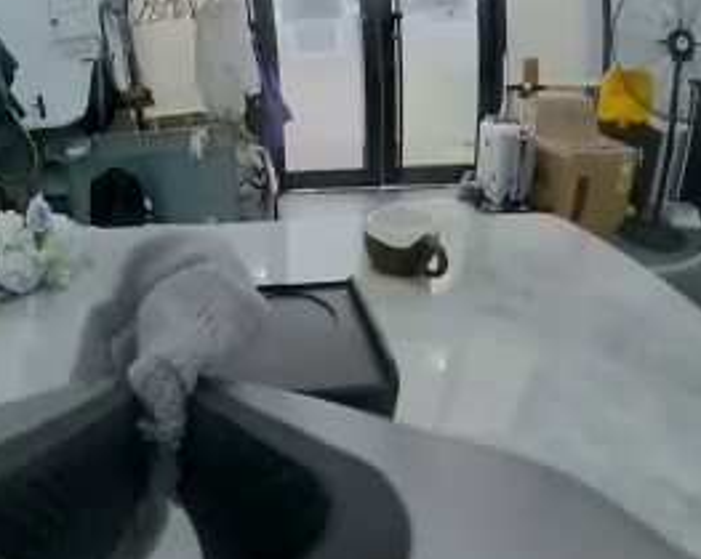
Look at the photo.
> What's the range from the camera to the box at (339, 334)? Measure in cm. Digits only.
35.8
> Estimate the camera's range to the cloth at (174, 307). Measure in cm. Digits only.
9.8
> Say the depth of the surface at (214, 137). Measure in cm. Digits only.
202.9
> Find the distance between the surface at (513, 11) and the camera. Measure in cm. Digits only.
253.0
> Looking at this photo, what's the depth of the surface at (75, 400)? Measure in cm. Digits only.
7.8
